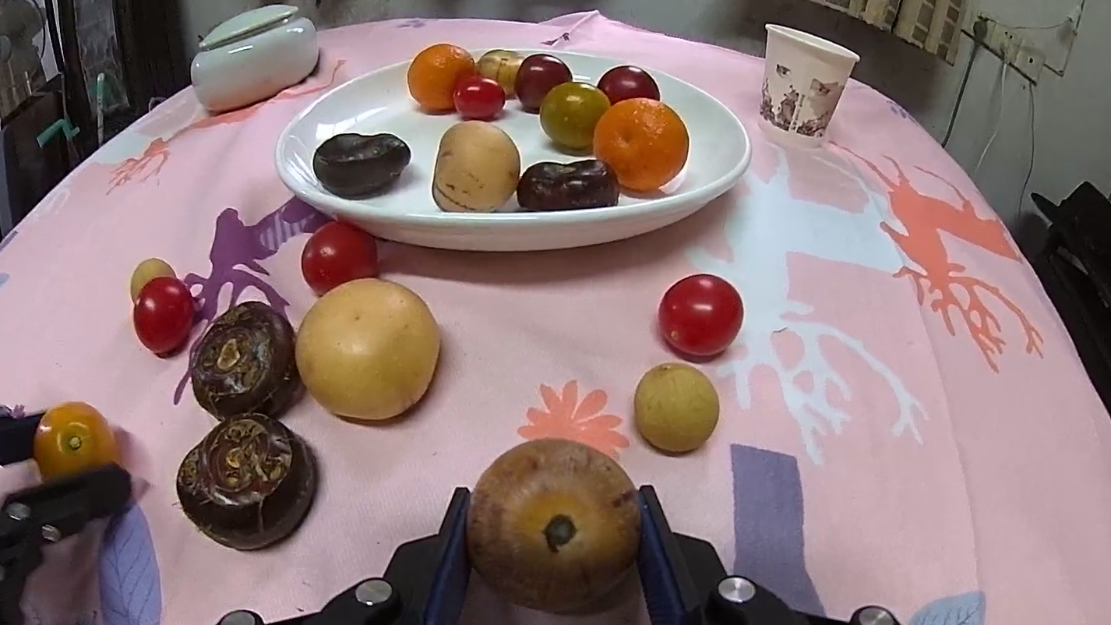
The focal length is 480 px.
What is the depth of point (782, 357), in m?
0.165
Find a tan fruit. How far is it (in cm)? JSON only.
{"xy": [678, 400], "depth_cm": 12.9}
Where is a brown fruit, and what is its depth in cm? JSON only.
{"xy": [552, 512], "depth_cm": 10.0}
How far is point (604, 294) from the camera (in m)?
0.182
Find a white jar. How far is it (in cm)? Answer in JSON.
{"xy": [258, 51], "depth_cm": 29.5}
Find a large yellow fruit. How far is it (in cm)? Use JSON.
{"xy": [366, 347], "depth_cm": 12.7}
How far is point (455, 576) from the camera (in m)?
0.094
